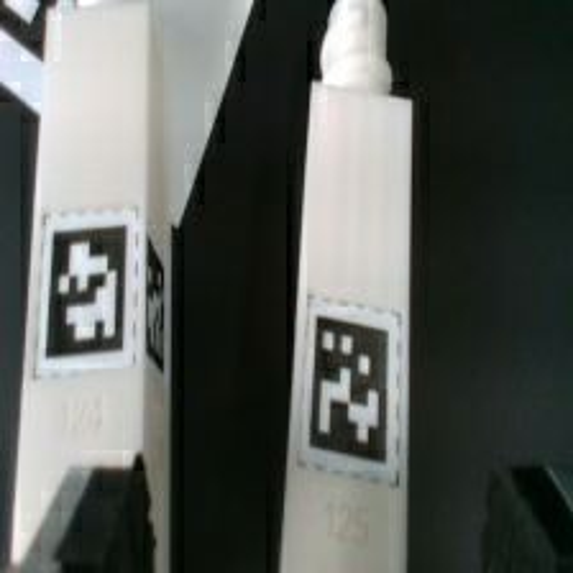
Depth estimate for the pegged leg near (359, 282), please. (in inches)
Around 4 in.

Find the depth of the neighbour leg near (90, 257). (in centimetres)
Around 11 cm.

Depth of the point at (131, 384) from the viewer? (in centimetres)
Around 10 cm.

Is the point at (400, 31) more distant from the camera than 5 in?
Yep.

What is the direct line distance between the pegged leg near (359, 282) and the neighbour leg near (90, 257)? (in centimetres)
Around 7 cm.

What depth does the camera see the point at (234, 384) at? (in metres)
Around 0.14 m.

